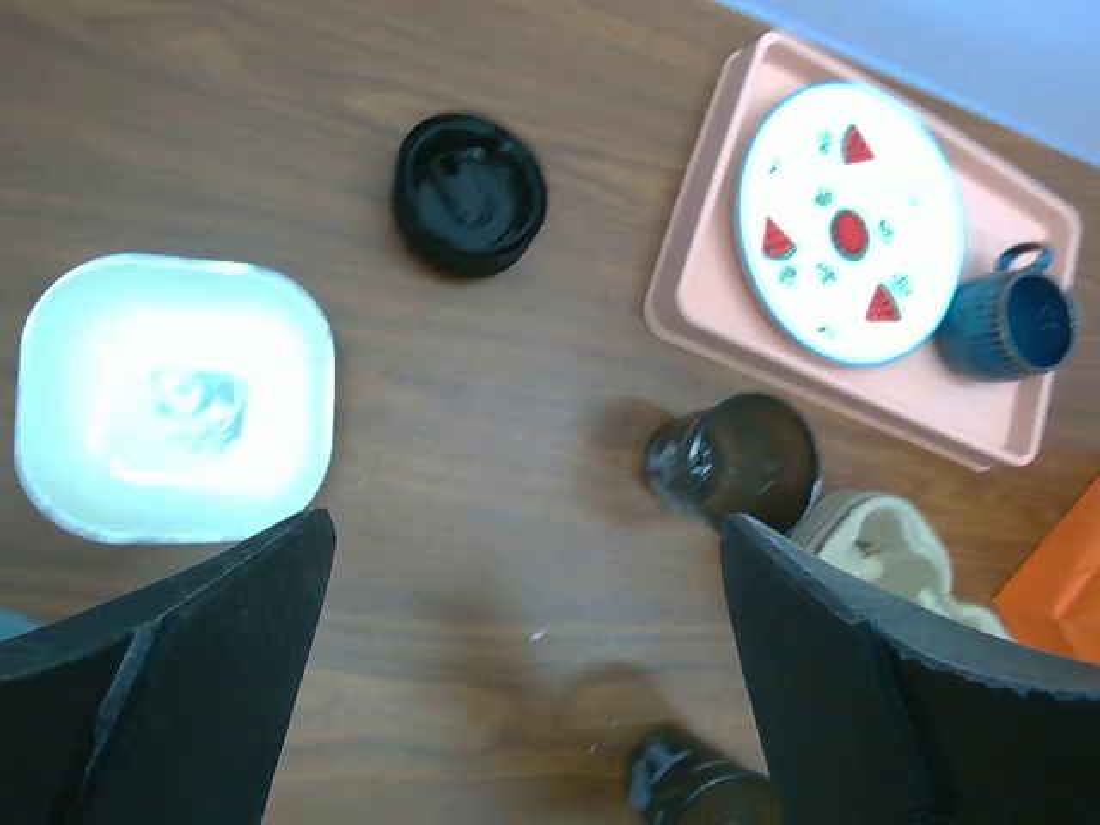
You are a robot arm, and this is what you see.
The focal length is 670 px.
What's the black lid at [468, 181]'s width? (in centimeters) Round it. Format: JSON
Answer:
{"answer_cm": 9}
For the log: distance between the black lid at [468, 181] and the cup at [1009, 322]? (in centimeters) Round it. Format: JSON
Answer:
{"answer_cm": 41}
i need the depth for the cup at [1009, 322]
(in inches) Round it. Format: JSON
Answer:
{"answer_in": 20}
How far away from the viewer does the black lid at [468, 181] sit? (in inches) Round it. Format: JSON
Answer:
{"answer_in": 16}
